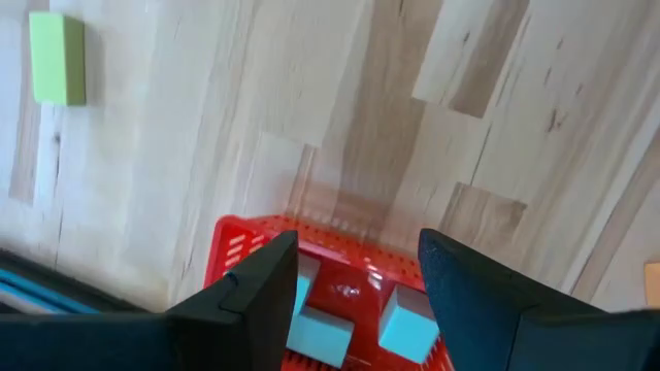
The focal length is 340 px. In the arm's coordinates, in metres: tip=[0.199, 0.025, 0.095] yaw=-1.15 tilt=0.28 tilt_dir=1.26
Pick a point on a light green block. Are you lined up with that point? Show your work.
Light green block: at (56, 30)
Spot straight below the gripper: (384, 190)
Offset right in the picture ≈ -0.227 m
Offset up in the picture ≈ 0.107 m
Picture right, in the arm's axes = (cos(yaw), sin(yaw)) = (cos(-1.15), sin(-1.15)) = (0.408, -0.913)
Picture up, in the arm's axes = (-sin(yaw), cos(yaw)) = (0.913, 0.408)
Move = offset right × picture right + offset up × picture up = -0.227 × (0.408, -0.913) + 0.107 × (0.913, 0.408) = (0.005, 0.251) m
Goal = tip + move = (0.199, 0.025) + (0.005, 0.251) = (0.204, 0.276) m
Length of the move = √(0.005² + 0.251²) = 0.251 m
Lined up (within 0.02 m)? 0.251 ≥ 0.02, so no
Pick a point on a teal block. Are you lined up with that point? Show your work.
Teal block: at (408, 330)
Spot straight below the gripper: (384, 190)
Offset right in the picture ≈ 0.018 m
Offset up in the picture ≈ -0.080 m
Picture right, in the arm's axes = (cos(yaw), sin(yaw)) = (cos(-1.15), sin(-1.15)) = (0.408, -0.913)
Picture up, in the arm's axes = (-sin(yaw), cos(yaw)) = (0.913, 0.408)
Move = offset right × picture right + offset up × picture up = 0.018 × (0.408, -0.913) + (-0.080) × (0.913, 0.408) = (-0.066, -0.049) m
Goal = tip + move = (0.199, 0.025) + (-0.066, -0.049) = (0.133, -0.024) m
Length of the move = √((-0.066)² + (-0.049)²) = 0.082 m
Lined up (within 0.02 m)? 0.082 ≥ 0.02, so no
